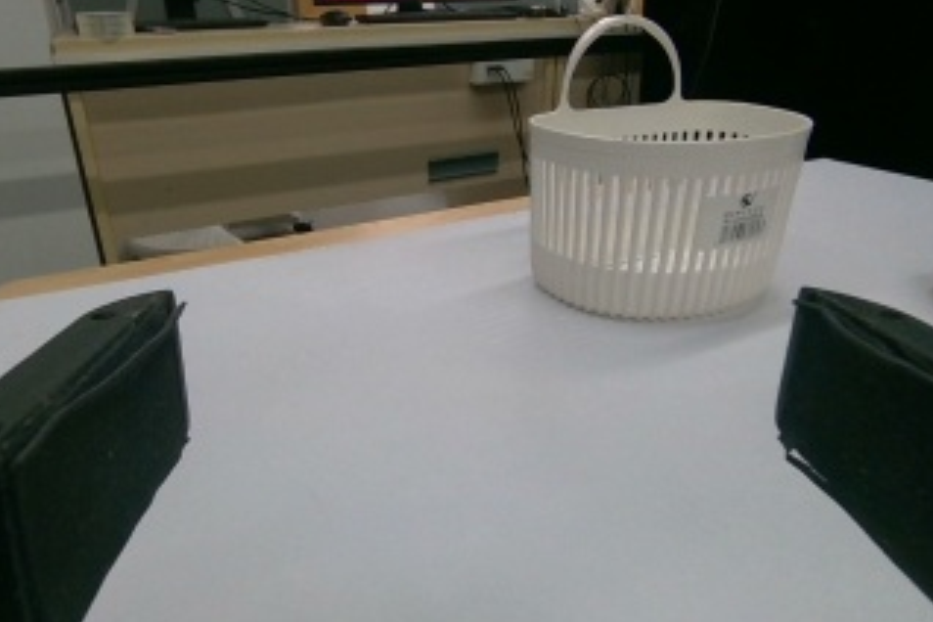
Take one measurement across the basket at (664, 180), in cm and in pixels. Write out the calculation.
Actual size ≈ 14.3 cm
Edges: (532, 142), (787, 209)
Size in the image = √((787 − 532)² + (209 − 142)²) = 264 px
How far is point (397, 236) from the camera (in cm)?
49.7
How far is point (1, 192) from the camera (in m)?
1.257
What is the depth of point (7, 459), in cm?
5.6
